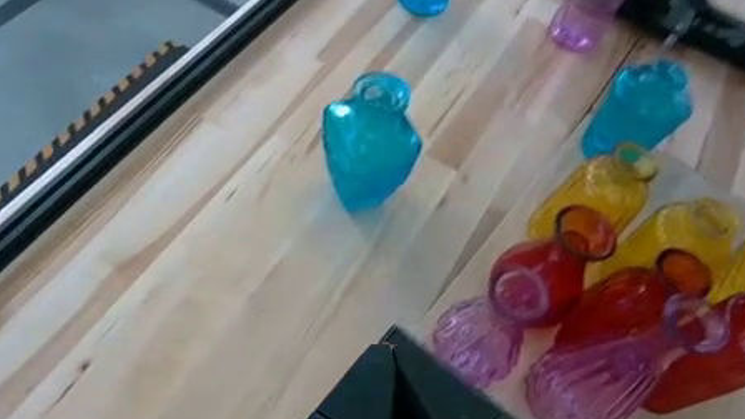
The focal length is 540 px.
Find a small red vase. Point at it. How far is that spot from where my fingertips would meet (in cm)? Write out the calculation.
Where the fingertips would meet: pixel (397, 369), depth ≈ 11.0 cm
Small red vase: pixel (527, 301), depth ≈ 32.8 cm
Ahead = object depth - fingertip depth = 32.8 - 11.0 = 21.8 cm
Right of the fingertips ≈ 10.0 cm
Down from the fingertips ≈ -0.3 cm
Total distance = √(ahead² + right² + down²) = √(21.8² + 10.0² + (-0.3)²) = 24.0 cm
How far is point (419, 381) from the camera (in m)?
0.087
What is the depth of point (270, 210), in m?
0.506
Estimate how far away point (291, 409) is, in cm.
42.3
